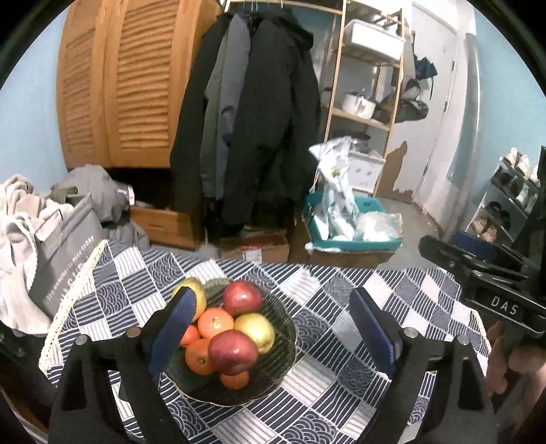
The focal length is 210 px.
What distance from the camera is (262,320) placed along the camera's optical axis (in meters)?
0.324

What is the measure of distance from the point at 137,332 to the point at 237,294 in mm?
271

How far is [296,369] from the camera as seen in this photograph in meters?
0.303

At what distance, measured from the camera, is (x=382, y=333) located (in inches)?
2.91

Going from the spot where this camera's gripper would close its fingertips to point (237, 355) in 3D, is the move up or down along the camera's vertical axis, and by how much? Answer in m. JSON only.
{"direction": "down", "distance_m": 0.129}

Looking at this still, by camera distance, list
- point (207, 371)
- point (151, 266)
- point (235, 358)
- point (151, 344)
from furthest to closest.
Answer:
point (151, 266)
point (207, 371)
point (235, 358)
point (151, 344)

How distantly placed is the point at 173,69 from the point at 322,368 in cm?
86.0

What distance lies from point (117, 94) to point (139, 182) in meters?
0.465

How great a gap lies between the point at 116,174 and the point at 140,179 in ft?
0.439

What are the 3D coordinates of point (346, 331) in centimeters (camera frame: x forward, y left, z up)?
(37.1, -15.2, -20.6)

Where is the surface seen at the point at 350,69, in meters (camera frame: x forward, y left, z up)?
(0.789, -0.406, 0.829)

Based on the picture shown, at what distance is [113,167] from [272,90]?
30.09 inches

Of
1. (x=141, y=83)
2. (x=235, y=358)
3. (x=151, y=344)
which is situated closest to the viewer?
(x=151, y=344)

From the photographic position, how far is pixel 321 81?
850 mm

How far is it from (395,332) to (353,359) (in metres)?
0.339

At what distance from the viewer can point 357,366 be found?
31.1cm

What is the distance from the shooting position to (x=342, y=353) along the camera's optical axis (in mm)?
329

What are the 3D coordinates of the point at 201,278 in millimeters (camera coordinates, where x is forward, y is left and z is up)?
(427, 152, -104)

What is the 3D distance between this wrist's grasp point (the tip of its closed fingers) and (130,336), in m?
0.089

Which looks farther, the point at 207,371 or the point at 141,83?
the point at 141,83

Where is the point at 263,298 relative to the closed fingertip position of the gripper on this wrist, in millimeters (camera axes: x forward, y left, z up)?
(256, 15, -96)

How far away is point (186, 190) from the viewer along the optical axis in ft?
2.108

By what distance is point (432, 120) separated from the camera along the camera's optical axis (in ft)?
4.090

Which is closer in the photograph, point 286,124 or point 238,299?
point 238,299

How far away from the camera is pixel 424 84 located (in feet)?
3.420

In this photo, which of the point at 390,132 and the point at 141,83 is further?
the point at 390,132

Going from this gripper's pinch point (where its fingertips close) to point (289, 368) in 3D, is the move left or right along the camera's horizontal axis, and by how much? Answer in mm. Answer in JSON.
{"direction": "right", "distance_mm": 30}
